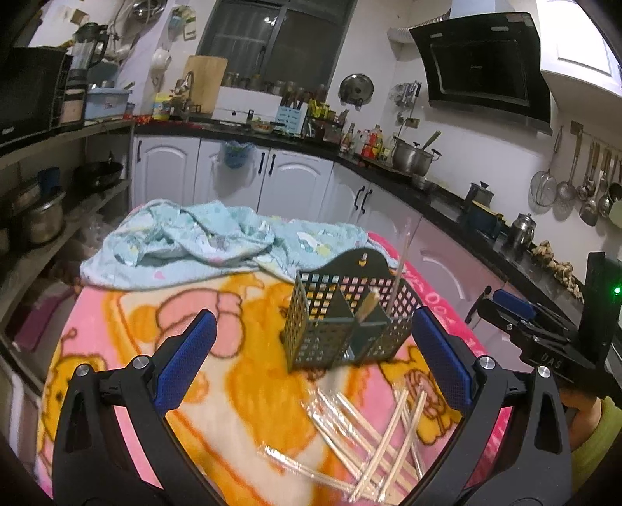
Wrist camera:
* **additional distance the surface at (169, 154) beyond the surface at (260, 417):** 88.9 centimetres
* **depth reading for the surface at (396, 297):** 35.6 centimetres
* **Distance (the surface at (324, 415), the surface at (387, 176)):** 102.0 centimetres
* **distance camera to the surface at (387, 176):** 104.1 centimetres
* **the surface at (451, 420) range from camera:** 24.9 centimetres
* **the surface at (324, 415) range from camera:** 24.2 centimetres
